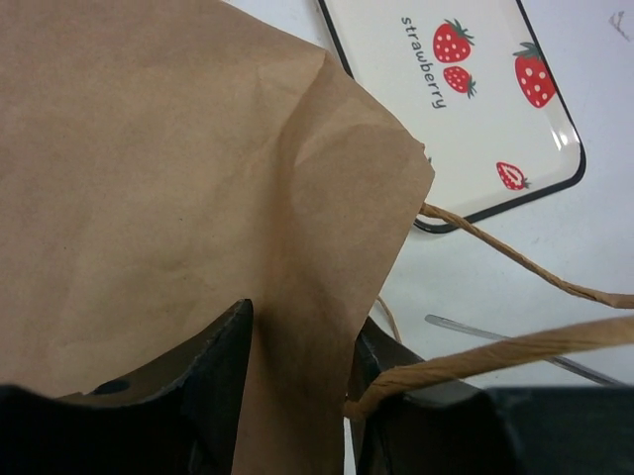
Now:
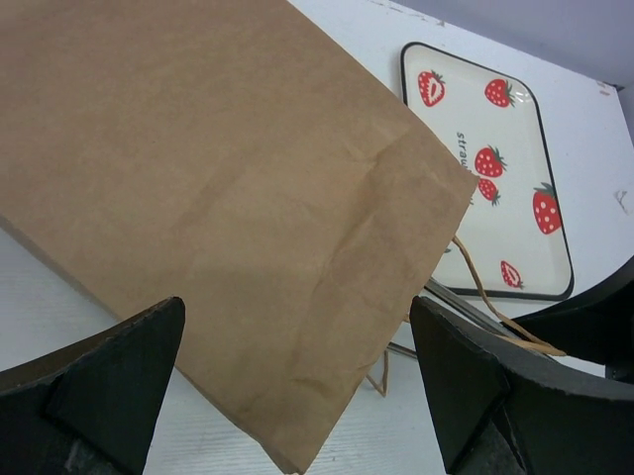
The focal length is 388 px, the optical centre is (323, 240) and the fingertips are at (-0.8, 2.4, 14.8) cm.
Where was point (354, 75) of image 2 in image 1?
[210, 16]
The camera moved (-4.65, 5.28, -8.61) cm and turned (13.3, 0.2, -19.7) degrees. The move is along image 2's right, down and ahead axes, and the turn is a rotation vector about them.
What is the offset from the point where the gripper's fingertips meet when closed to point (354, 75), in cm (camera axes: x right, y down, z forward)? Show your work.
Match in image 1: (210, 16)
Lens distortion: small
Without the rotation = (210, 16) rotated by (-13.3, -0.2, 19.7) degrees = (280, 100)
Parallax in x = 280 - 354 = -74 px
Pixels from centre = 280 - 323 = -43 px
Depth = (focal length × move right - pixels from centre × move ahead) / parallax = (388 × (-4.65) - (-43) × (-8.61)) / (-74) = (-1804.2 - 370.23) / (-74) = -2174.43 / (-74) = 29.4 cm
Right of the camera = (x - centre x) × depth / focal length = (354 - 323) × 29.4 / 388 = 2.3 cm
Down from the camera = (y - centre y) × depth / focal length = (75 - 240) × 29.4 / 388 = -12.5 cm
Offset = (right, down, depth) - fingertips = (2.3, -12.5, 29.4) - (-0.8, 2.4, 14.8) = (3.1, -14.9, 14.6) cm
Between the fingers? no
